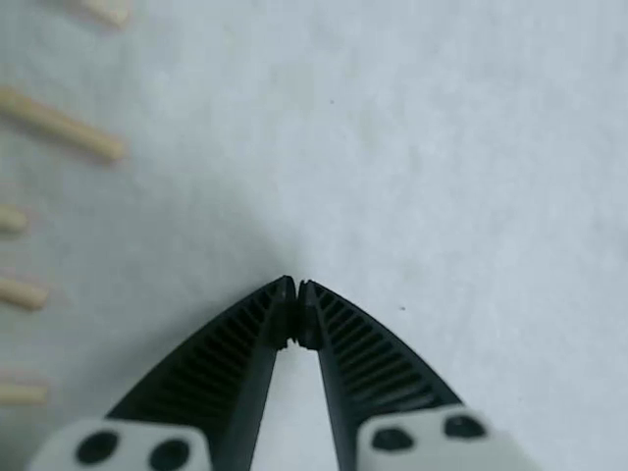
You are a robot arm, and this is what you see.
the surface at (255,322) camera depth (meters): 0.112
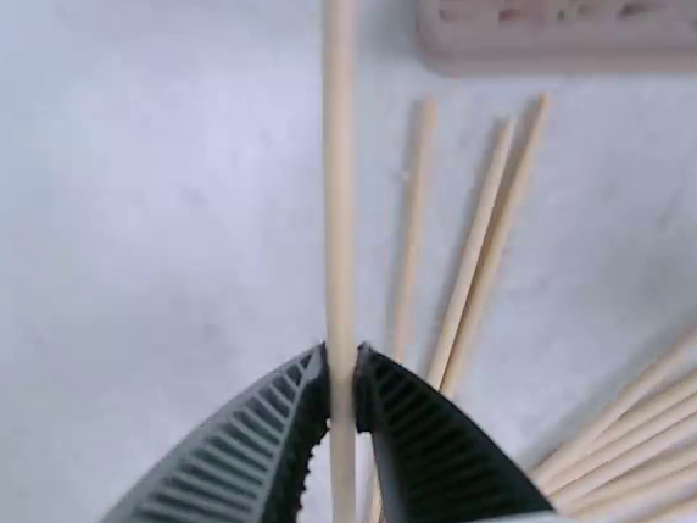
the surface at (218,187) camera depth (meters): 0.220
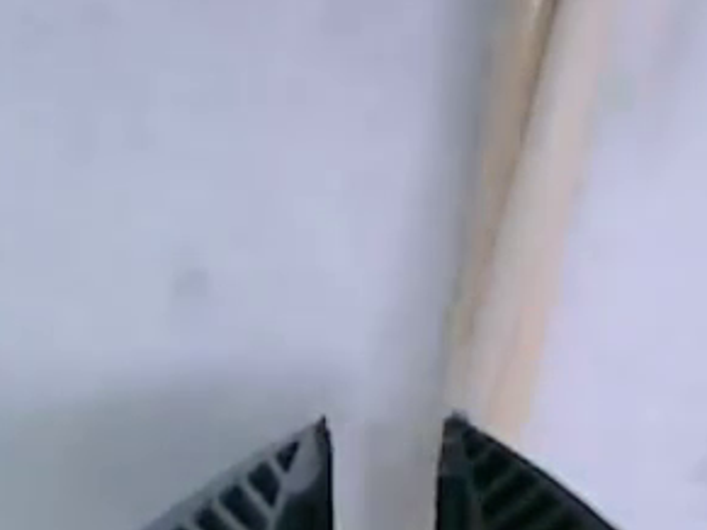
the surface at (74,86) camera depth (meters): 0.127
